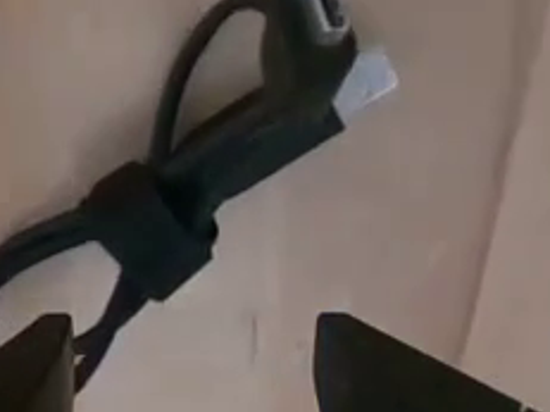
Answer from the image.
Between pixel (x=248, y=389) and pixel (x=94, y=53), the lens is nearest to pixel (x=94, y=53).
Measured from the camera, pixel (x=127, y=98) is 14.3 centimetres away.
From where the picture was taken, pixel (x=3, y=260) is about 15.2 centimetres away.
In camera coordinates, pixel (x=8, y=125) has a depth of 14.0 centimetres.
The distance from the camera to pixel (x=182, y=39) is 14.0 centimetres.
Pixel (x=358, y=279) lies at roughly 17.7 centimetres from the camera.
The vector from pixel (x=358, y=279) to pixel (x=182, y=39) has a length of 6.9 centimetres.
